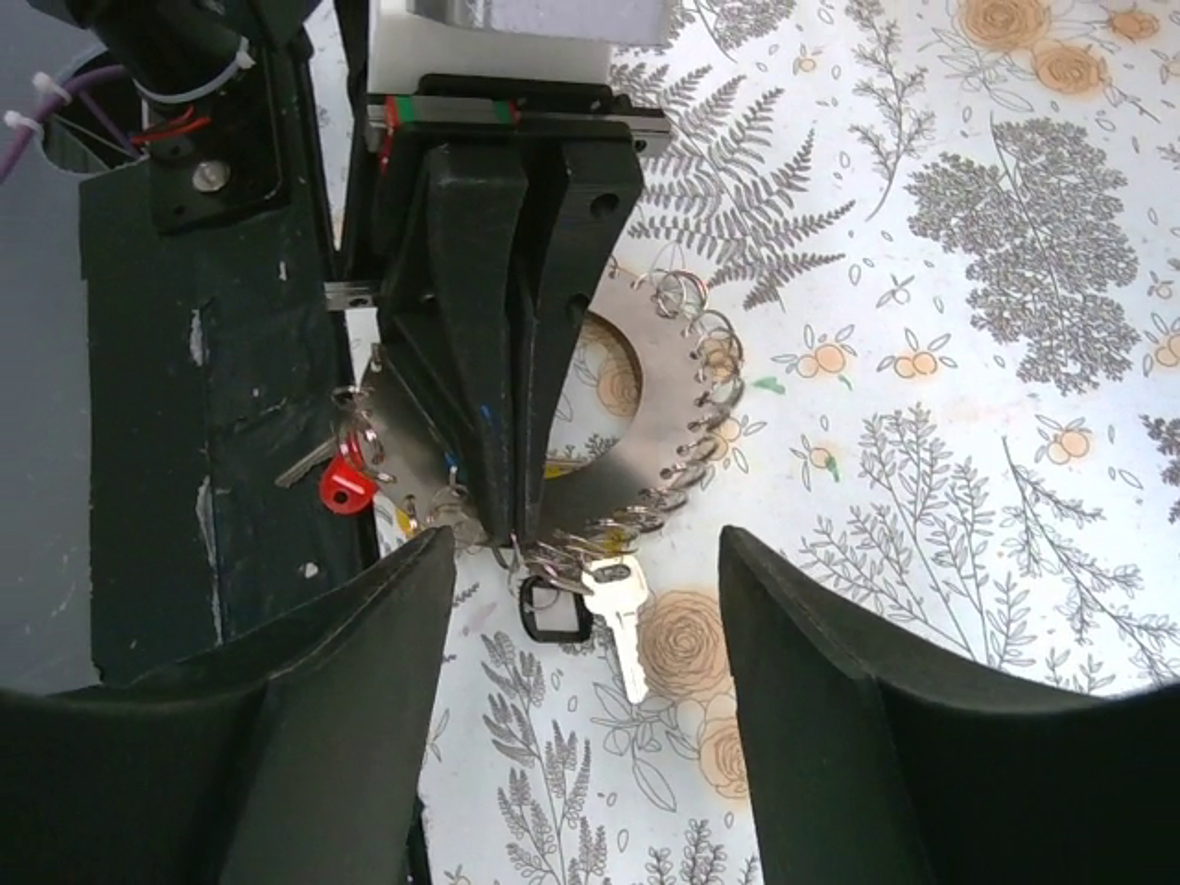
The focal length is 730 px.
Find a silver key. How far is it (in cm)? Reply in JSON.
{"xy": [627, 638], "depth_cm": 26.0}
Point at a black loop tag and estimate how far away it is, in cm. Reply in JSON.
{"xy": [554, 603], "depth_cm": 26.3}
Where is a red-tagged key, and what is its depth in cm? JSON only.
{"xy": [342, 485], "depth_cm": 29.0}
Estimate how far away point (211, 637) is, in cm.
28.9
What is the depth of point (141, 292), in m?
0.353
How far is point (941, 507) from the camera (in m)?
0.268
